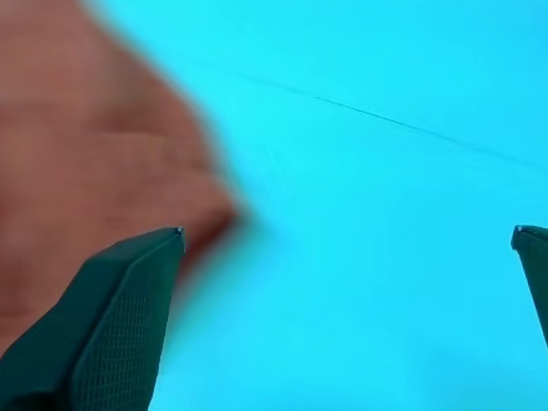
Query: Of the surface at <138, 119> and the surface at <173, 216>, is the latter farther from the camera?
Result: nope
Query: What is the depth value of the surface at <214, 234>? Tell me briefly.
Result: Close to 19.6 centimeters.
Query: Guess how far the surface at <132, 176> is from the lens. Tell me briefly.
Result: 19.8 centimeters, roughly.
